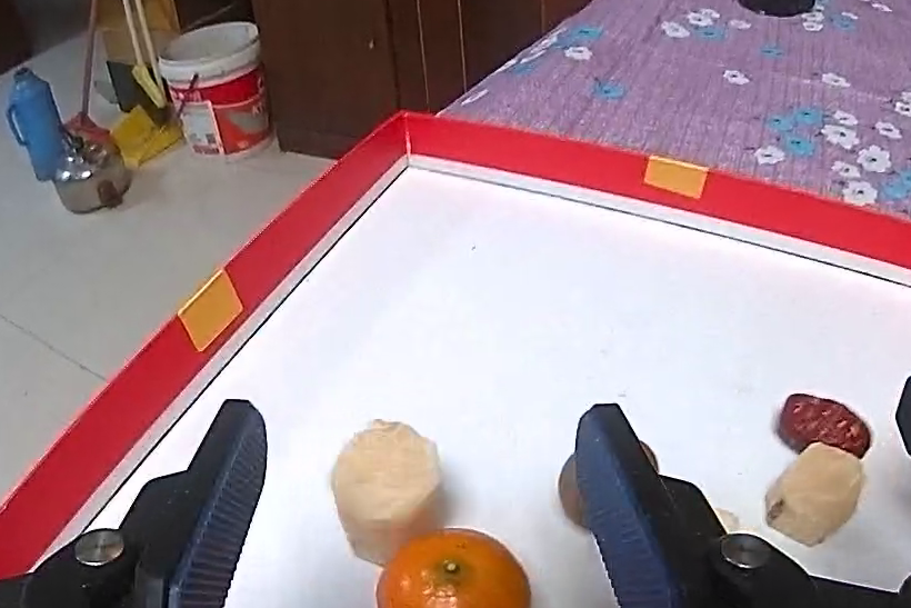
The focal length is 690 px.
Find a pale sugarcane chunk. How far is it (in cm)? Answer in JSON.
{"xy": [389, 504], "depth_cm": 14.9}
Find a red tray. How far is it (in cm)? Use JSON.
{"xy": [672, 181], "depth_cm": 26.5}
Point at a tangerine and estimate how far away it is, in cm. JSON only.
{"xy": [452, 598], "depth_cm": 12.9}
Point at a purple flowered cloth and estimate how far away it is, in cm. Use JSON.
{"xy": [817, 87], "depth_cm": 39.9}
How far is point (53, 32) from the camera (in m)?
3.44
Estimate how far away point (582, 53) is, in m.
0.42
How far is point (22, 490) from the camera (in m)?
0.16
